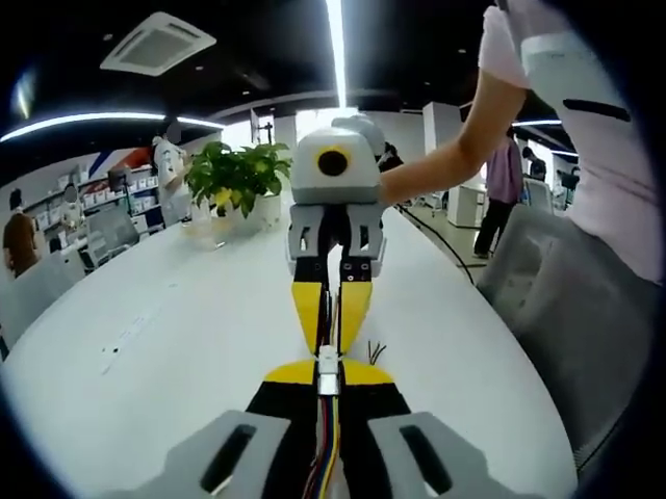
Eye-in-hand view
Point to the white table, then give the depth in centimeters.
156,333, 24.9 cm

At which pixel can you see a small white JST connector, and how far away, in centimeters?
328,371, 10.6 cm

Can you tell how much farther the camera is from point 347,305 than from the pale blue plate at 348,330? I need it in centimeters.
not in the image

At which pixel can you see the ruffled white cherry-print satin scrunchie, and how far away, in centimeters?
not found

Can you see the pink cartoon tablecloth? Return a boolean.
false

